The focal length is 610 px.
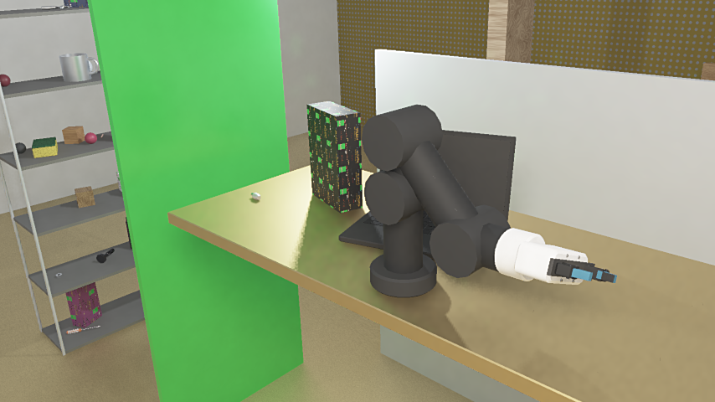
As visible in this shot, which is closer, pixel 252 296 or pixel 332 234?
pixel 332 234

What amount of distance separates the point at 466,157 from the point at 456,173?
0.143ft

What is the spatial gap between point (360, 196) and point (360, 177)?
0.047m

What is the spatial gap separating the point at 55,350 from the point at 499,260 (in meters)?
2.030

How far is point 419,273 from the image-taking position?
41.36 inches

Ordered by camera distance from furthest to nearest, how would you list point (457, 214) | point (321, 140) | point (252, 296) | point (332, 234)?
point (252, 296)
point (321, 140)
point (332, 234)
point (457, 214)

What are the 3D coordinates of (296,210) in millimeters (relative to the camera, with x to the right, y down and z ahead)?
(-142, 22, 1429)

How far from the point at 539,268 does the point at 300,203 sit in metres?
0.754

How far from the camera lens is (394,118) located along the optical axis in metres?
0.947

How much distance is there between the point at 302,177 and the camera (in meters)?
1.653

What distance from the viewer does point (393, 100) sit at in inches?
73.11

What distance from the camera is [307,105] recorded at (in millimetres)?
1442

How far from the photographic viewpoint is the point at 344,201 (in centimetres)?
140.2

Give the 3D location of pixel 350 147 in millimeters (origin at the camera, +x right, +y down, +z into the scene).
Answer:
(-16, -119, 1365)

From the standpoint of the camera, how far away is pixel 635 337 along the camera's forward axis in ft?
3.006

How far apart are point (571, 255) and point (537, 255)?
5.4cm

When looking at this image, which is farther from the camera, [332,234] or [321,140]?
[321,140]

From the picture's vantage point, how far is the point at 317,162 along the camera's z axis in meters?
1.458

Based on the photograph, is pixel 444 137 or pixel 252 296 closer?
pixel 444 137

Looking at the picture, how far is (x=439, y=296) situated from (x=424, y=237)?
0.704 ft

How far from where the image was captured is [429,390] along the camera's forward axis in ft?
6.704

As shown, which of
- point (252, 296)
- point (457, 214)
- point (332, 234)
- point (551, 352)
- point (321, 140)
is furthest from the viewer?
point (252, 296)

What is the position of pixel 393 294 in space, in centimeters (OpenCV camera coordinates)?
(6.1, 15.9, 104.2)
